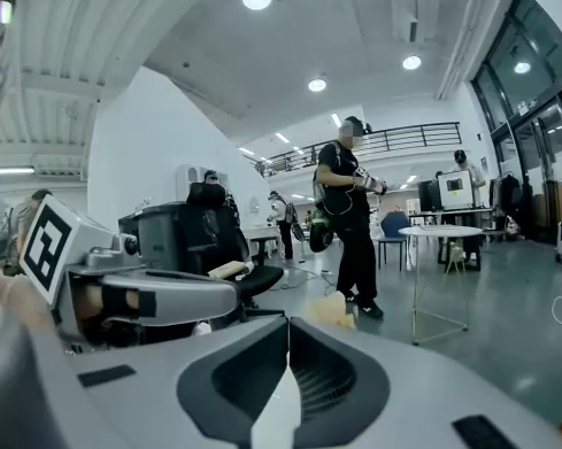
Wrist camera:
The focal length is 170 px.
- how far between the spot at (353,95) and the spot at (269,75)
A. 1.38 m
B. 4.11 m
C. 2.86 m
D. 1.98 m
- C
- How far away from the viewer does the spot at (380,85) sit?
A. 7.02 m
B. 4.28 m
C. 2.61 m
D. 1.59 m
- B
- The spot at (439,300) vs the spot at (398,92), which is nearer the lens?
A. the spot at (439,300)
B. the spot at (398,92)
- A
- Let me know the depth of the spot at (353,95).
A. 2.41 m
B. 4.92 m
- B
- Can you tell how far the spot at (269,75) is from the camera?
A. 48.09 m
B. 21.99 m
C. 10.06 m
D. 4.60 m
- D
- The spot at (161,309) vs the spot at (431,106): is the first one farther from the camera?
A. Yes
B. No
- B
